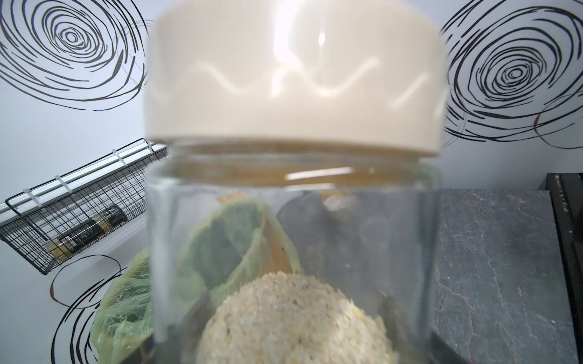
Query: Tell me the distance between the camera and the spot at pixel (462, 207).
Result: 19.7 in
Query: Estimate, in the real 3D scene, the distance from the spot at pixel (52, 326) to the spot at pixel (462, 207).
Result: 39.1 in
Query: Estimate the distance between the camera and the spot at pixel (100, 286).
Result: 20.2 in
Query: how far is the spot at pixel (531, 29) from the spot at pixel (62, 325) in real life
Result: 45.9 in
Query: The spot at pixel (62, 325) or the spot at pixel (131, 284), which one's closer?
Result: The spot at pixel (131, 284)
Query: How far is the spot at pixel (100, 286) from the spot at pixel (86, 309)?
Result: 2.0 in
